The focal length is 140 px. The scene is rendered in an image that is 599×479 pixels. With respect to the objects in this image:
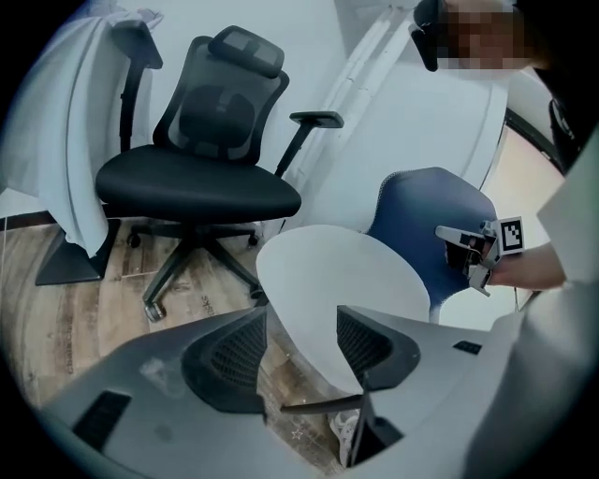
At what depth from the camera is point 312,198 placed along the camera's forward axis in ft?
2.379

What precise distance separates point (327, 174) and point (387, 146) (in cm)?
37.3

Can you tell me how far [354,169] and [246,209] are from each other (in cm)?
69.1

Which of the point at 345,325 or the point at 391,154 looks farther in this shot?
the point at 391,154

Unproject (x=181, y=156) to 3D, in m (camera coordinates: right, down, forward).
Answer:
(-0.372, -0.253, 0.322)

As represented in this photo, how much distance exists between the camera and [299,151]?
705 mm

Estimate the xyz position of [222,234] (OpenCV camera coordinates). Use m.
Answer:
(-0.373, -0.018, 0.615)

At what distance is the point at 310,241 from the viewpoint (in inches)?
10.38

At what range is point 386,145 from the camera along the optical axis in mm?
605

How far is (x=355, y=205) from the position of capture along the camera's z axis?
29.73 inches

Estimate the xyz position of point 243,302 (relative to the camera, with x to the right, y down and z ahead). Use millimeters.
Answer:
(-230, 257, 512)

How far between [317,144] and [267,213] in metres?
0.524

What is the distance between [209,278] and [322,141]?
80.1cm

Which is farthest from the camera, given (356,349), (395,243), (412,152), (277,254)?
(412,152)

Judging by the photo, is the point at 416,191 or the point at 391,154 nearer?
the point at 416,191

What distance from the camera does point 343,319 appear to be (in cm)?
8.4

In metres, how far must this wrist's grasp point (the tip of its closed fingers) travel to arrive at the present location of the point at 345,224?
0.746

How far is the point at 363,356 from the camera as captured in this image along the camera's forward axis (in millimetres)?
61

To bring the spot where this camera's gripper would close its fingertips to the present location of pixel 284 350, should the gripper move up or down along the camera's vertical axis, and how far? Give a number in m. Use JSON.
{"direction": "down", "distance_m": 0.367}

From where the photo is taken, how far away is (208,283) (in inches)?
19.55

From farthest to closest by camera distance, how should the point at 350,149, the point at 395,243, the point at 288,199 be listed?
the point at 350,149
the point at 395,243
the point at 288,199

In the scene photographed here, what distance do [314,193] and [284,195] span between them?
372 millimetres

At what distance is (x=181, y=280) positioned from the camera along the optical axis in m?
0.441

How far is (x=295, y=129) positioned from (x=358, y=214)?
0.736m

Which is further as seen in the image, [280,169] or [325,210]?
[325,210]

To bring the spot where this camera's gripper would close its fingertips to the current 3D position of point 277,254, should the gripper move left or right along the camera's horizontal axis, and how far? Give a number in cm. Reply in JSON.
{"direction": "left", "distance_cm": 4.3}

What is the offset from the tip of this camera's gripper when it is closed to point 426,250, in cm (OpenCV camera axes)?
(40.1, -1.4, 26.6)
